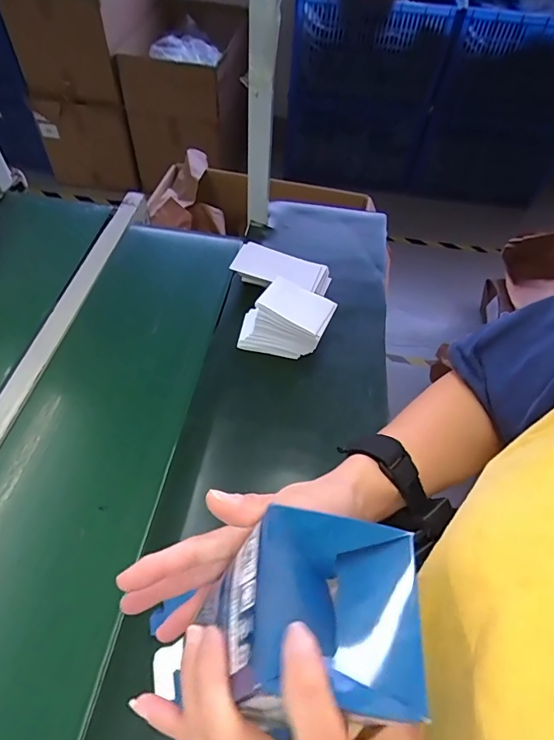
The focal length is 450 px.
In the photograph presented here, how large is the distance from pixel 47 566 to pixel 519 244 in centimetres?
160.3

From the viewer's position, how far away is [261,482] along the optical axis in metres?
0.642

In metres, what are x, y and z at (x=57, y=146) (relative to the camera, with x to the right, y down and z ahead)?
(-0.850, -0.865, 1.737)

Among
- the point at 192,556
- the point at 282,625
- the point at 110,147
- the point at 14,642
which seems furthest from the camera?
the point at 110,147

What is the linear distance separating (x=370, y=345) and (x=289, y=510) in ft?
1.772

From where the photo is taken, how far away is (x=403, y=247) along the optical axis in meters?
1.862

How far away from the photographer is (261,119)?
75.5 cm

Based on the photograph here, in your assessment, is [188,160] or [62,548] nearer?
[62,548]

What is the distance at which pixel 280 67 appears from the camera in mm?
1696

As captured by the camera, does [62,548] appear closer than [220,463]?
Yes

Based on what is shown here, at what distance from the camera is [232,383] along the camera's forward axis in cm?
69.8

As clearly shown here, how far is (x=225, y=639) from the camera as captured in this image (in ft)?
0.693

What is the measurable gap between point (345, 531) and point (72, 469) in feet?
1.579

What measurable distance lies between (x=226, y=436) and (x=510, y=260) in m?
1.379

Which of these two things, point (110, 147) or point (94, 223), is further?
point (110, 147)

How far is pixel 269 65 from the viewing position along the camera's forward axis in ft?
2.250

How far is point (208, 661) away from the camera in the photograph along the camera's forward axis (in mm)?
208

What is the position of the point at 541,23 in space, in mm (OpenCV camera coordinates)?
(946, -1239, 1604)

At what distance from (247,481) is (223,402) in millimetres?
124

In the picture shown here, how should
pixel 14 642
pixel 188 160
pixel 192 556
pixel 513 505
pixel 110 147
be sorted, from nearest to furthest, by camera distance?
pixel 513 505 < pixel 192 556 < pixel 14 642 < pixel 188 160 < pixel 110 147

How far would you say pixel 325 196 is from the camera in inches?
51.74

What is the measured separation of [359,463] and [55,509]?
1.431 ft

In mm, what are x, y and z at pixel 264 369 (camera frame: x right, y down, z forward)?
(-21, -1, 718)
